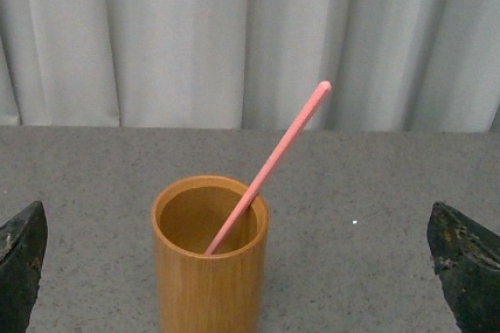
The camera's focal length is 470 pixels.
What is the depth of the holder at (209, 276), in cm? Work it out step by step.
Physical size ≈ 7.3 cm
Opposite edges: (157, 274), (263, 274)
Apparent size = 263 − 157 = 106 px
Depth = focal length × physical size / apparent size = 470 × 7.3 / 106 = 32.4 cm
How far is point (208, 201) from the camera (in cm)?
35.7
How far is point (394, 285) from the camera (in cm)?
42.0
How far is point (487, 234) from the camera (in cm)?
8.6
